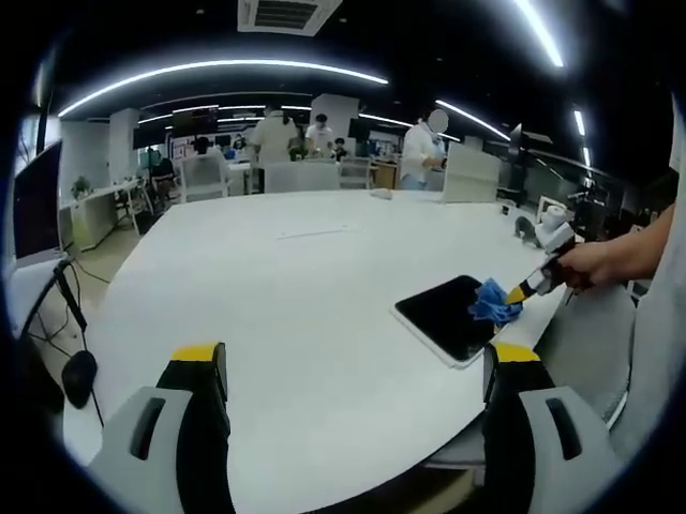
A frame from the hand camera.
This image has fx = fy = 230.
Query: Give the depth of the spot at pixel (300, 337) relative to the camera.
A: 0.32 m
B: 0.16 m
C: 0.08 m
Result: A
Query: Judge whether the spot at pixel (528, 242) lies more than 0.3 m away from the camera.
A: No
B: Yes
Result: B
Query: So how far away from us is the spot at pixel (208, 250) in this picture?
A: 0.28 m
B: 0.06 m
C: 0.58 m
D: 0.13 m
Result: C
